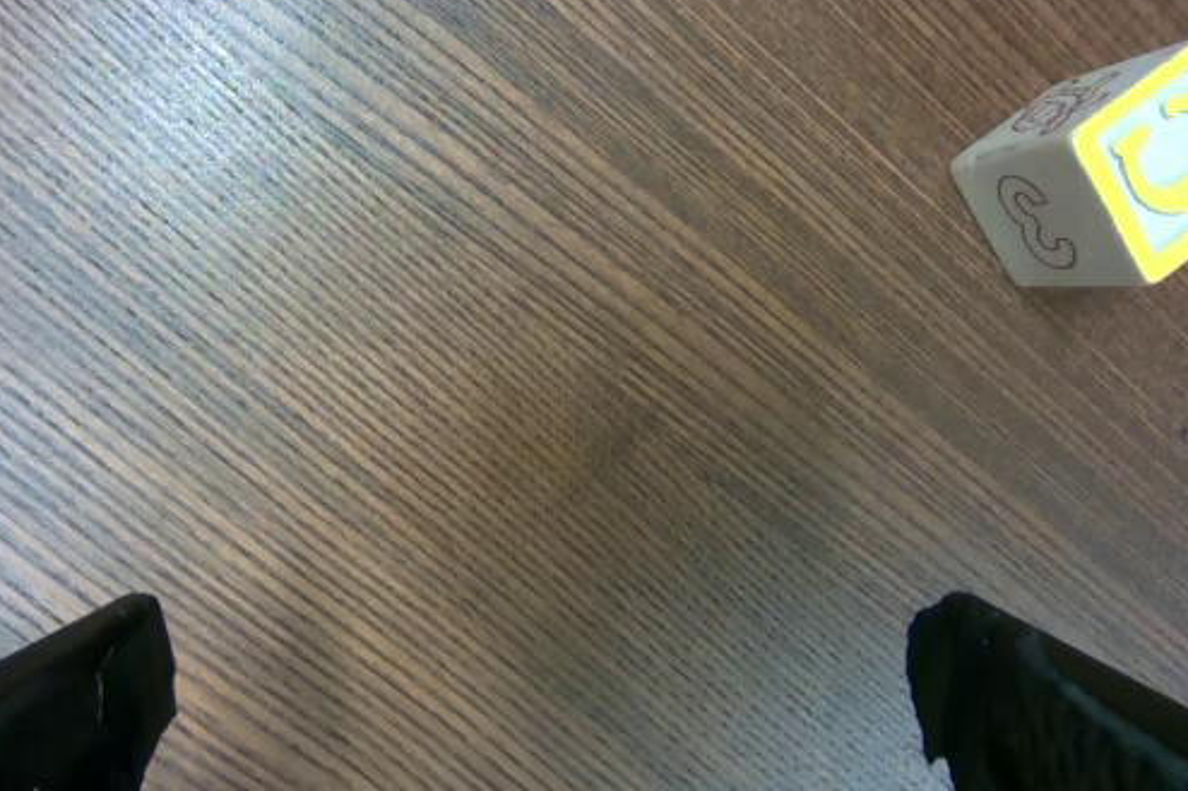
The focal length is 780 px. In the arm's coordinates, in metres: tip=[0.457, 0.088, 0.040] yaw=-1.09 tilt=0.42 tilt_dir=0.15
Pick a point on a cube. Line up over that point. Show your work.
Cube: pixel (1121, 169)
Where the gripper would land: (511, 523)
Error right in the image ≈ 0.095 m
Error up in the image ≈ 0.063 m
Image right, in the arm's axes = (cos(yaw), sin(yaw)) = (cos(-1.09), sin(-1.09)) = (0.462, -0.887)
Image up, in the arm's axes = (-sin(yaw), cos(yaw)) = (0.887, 0.462)
Move = error right · image right + error up · image up = 0.095 · (0.462, -0.887) + 0.063 · (0.887, 0.462) = (0.100, -0.055) m
Target = tip + move = (0.457, 0.088) + (0.100, -0.055) = (0.557, 0.033) m
Distance to move = √(0.100² + (-0.055)²) = 0.114 m
Lined up to begin with (within 0.02 m)? 0.114 ≥ 0.02, so no
